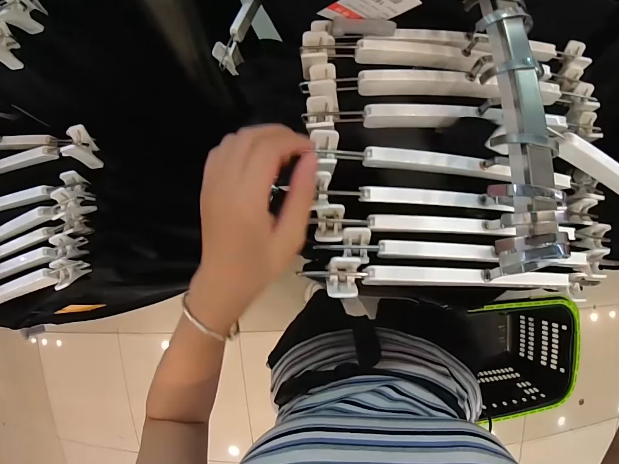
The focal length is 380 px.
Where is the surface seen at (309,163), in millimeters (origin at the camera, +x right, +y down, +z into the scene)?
(0, -45, 246)

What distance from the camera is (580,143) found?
0.768 ft

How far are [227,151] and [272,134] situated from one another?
3.1 cm

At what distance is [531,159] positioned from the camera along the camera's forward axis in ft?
0.640

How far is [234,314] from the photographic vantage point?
0.258 meters

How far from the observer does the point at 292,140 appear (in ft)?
0.797

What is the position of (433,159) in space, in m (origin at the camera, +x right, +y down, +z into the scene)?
(0.098, -0.060, 0.289)

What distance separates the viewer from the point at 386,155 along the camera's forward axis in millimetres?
290

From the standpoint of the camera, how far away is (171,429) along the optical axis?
30.7 centimetres

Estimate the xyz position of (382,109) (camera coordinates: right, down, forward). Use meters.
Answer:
(0.058, -0.103, 0.297)

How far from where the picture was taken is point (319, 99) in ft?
1.018

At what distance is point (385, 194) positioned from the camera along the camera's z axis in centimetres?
28.1

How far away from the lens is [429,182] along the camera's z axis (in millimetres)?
344
